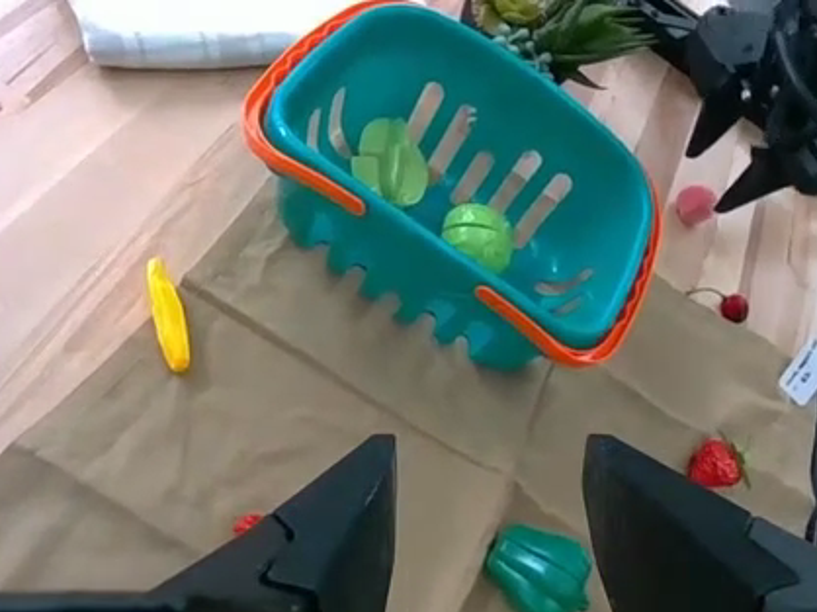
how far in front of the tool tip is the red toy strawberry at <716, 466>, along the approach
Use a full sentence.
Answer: To be level with the red toy strawberry at <716, 466>, the gripper must still advance 27.7 cm.
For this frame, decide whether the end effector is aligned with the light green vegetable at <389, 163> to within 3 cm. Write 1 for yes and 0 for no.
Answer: 0
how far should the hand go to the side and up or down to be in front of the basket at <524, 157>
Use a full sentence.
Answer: For the TCP to aim directly at the basket, the required in-plane correction is 4.4 cm to the right and 3.6 cm up.
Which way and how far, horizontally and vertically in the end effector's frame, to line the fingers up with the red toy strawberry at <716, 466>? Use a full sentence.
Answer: Aligning the claw with the red toy strawberry at <716, 466> in the tool frame takes 17.1 cm to the right and 15.7 cm down.
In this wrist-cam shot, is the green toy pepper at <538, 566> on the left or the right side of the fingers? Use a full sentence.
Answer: For alignment with the green toy pepper at <538, 566>, the direction of travel is right.
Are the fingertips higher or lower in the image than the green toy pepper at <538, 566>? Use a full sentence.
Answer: In the image, the fingertips appear higher than the green toy pepper at <538, 566>.
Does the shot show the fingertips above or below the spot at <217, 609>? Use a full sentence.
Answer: The fingertips appear above the spot at <217, 609> in the shot.
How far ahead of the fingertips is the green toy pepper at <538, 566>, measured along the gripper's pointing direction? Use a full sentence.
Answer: In the gripper's forward direction, the gap from the tips to the green toy pepper at <538, 566> measures 18.2 cm.
